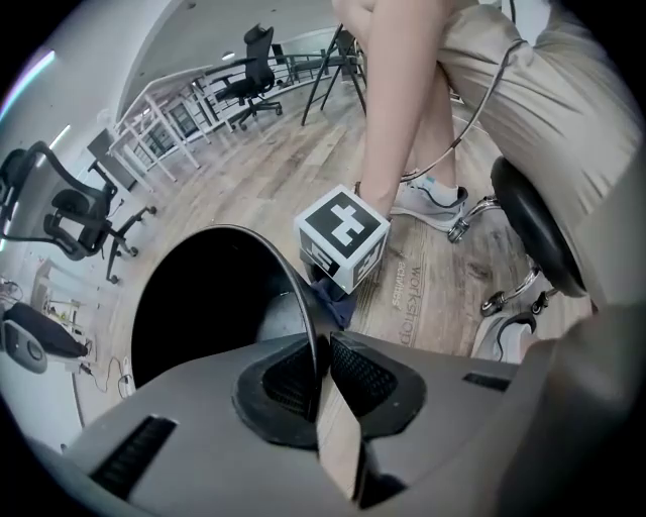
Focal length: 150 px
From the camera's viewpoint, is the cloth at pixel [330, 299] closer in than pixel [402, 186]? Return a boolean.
true
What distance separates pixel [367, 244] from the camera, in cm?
around 12.7 cm
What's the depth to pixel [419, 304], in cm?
around 29.1 cm
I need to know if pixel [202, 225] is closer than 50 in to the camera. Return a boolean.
true
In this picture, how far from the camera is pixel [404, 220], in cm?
around 39.1 cm
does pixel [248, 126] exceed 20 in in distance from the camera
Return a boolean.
true
